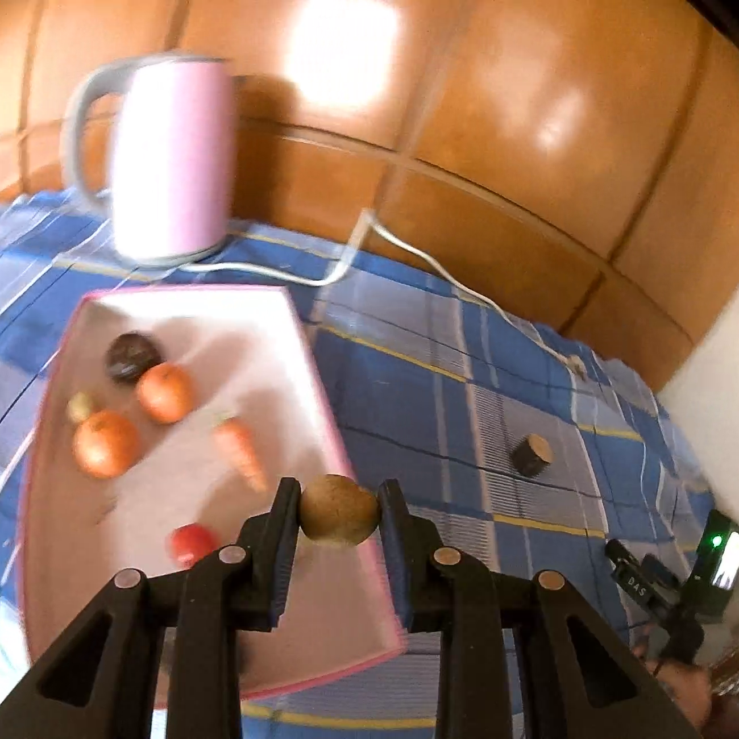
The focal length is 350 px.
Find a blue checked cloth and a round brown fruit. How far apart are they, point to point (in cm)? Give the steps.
Blue checked cloth: at (454, 398), depth: about 32.3 cm
Round brown fruit: at (339, 507), depth: about 10.1 cm
Gap across the image: about 11.7 cm
Depth gap = 32.3 - 10.1 = 22.2 cm
Total distance = sqrt(gap across the image^2 + depth gap^2) = sqrt(11.7^2 + 22.2^2) = 25.1 cm
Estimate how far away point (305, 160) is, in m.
0.404
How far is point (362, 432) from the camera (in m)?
0.261
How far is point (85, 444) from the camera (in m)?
0.156
